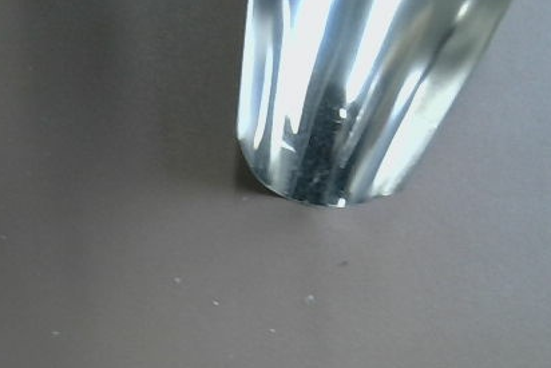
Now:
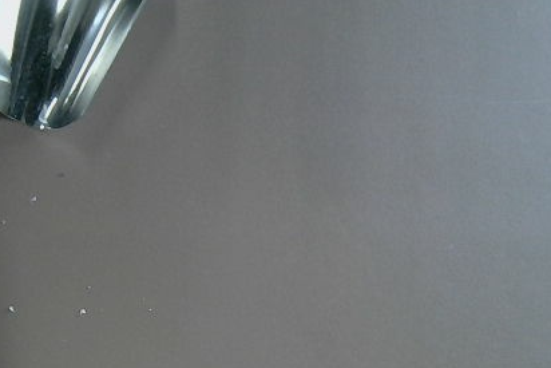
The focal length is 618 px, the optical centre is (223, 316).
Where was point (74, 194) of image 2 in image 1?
[359, 288]
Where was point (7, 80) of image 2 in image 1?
[290, 150]
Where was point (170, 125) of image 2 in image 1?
[478, 190]
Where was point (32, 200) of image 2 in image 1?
[308, 298]
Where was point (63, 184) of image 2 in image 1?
[346, 275]
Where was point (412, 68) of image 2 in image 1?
out of view
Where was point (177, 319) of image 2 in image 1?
out of view
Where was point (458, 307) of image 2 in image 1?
out of view
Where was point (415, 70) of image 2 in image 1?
out of view
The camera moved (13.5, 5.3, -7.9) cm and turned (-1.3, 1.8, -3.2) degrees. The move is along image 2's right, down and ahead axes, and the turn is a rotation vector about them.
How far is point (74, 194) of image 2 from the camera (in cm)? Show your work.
Match in image 1: (359, 288)
Lens distortion: small
Without the rotation = (359, 288) rotated by (1.3, -1.8, 3.2) degrees = (341, 281)
Parallax in x = 341 - 74 = 267 px
Pixels from centre = 341 - 223 = 118 px
Depth = (focal length × move right - pixels from centre × move ahead) / parallax = (618 × 13.5 - 118 × (-7.9)) / 267 = (8343 - (-932.2)) / 267 = 9275.2 / 267 = 34.7 cm
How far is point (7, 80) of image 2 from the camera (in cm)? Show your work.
Match in image 1: (290, 150)
Lens distortion: small
Without the rotation = (290, 150) rotated by (1.3, -1.8, 3.2) degrees = (280, 139)
Parallax in x = 280 - 7 = 273 px
Pixels from centre = 280 - 223 = 57 px
Depth = (focal length × move right - pixels from centre × move ahead) / parallax = (618 × 13.5 - 57 × (-7.9)) / 273 = (8343 - (-450.3)) / 273 = 8793.3 / 273 = 32.2 cm
